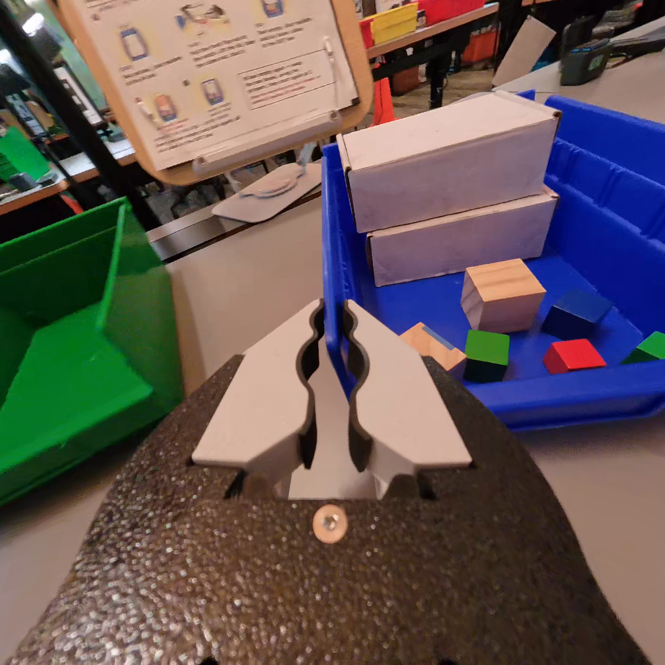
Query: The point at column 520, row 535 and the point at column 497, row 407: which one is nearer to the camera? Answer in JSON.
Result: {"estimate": "point at column 520, row 535"}
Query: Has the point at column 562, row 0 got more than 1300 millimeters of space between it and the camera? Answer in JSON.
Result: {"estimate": true}
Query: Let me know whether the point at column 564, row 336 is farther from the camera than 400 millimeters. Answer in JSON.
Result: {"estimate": false}
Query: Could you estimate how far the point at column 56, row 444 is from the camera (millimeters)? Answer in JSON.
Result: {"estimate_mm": 178}
